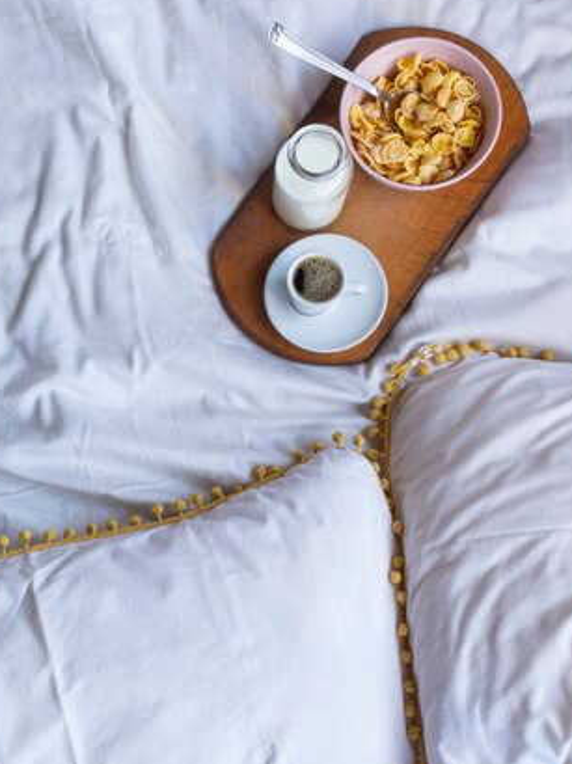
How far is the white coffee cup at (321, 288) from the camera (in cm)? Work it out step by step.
Opposite edges: (286, 285), (365, 285)
Physical span ≈ 7.1 cm
Apparent span = 365 − 286 = 79 px
Focal length ≈ 1030 px
Distance = focal length × physical span ÷ apparent span = 1030 × 7.1 ÷ 79 = 92.6 cm
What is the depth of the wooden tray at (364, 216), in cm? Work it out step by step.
Opposite edges: (477, 44), (258, 345)
Physical span ≈ 34.8 cm
Apparent span = √((477 − 258)² + (345 − 44)²) = 372 px
Distance = focal length × physical span ÷ apparent span = 1030 × 34.8 ÷ 372 = 96.4 cm
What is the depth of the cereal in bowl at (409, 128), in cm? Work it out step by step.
Opposite edges: (349, 119), (485, 119)
Physical span ≈ 12.4 cm
Apparent span = 485 − 349 = 136 px
Distance = focal length × physical span ÷ apparent span = 1030 × 12.4 ÷ 136 = 93.9 cm
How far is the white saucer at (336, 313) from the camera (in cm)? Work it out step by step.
Opposite edges: (262, 293), (388, 293)
Physical span ≈ 11.4 cm
Apparent span = 388 − 262 = 126 px
Distance = focal length × physical span ÷ apparent span = 1030 × 11.4 ÷ 126 = 93.2 cm
